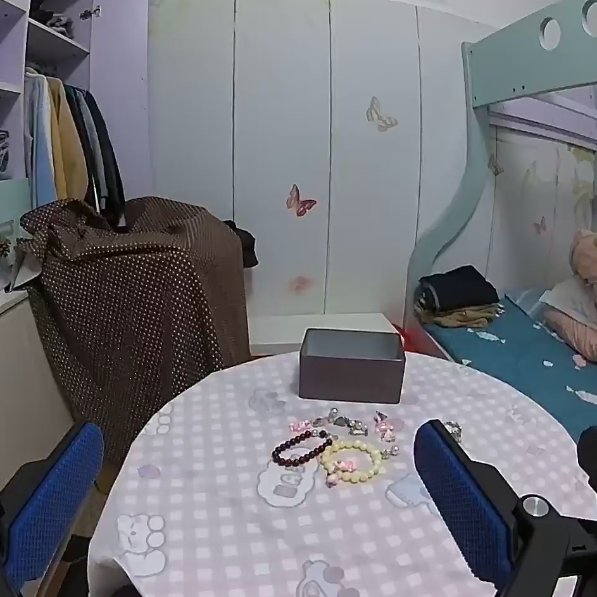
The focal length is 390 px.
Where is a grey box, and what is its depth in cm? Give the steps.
Position in the image: (344, 364)
Endpoints: (300, 363), (403, 369)
Size in pixels = √((403 - 300)² + (369 - 363)²) = 103 px
Real size ≈ 13.9 cm
Depth = focal length × real size / size in pixels = 390 × 13.9 / 103 = 52.6 cm
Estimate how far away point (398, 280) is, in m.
1.654
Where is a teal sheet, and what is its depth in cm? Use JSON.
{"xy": [516, 350], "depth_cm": 118.8}
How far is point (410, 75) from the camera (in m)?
1.336
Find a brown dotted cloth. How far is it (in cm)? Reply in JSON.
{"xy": [137, 313], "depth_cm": 91.0}
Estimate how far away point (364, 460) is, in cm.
40.3
